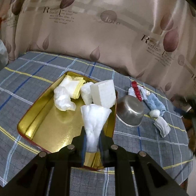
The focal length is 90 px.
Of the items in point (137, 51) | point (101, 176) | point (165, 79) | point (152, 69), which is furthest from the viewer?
point (165, 79)

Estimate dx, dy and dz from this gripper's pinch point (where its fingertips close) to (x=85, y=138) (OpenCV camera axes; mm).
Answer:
(-4, 0, -35)

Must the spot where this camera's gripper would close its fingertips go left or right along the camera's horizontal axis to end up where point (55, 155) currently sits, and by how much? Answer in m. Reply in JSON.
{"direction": "left", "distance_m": 0.027}

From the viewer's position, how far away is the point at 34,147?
0.449 ft

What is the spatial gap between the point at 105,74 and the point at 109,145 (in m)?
0.386

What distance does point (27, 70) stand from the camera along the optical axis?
0.285 m

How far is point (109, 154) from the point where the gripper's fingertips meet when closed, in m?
0.062

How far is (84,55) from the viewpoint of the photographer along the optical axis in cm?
45.1

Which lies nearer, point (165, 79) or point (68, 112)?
point (68, 112)

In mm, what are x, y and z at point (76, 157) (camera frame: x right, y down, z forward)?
(-18, 49, 63)

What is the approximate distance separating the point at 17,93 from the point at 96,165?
0.969ft

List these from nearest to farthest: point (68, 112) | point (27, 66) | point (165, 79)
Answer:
1. point (68, 112)
2. point (27, 66)
3. point (165, 79)

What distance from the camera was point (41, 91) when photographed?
0.245m

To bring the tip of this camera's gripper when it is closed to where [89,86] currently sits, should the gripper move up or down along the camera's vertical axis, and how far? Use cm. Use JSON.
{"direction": "up", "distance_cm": 7.5}

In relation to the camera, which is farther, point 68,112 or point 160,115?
point 160,115

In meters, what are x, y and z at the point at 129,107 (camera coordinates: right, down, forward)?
(0.097, 0.026, 0.272)

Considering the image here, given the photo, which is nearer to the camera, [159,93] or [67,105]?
[67,105]

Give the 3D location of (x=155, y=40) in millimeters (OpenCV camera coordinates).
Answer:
(284, -281, 322)

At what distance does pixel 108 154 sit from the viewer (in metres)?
0.069

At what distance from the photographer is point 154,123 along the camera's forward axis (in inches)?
12.44

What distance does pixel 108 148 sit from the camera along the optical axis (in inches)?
2.94

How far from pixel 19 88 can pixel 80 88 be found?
20.3 cm

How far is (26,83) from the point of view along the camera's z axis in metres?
0.242

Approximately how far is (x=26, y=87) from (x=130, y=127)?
359mm

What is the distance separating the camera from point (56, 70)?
34.0 centimetres

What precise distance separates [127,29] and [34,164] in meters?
0.531

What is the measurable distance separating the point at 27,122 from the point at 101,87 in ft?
0.611
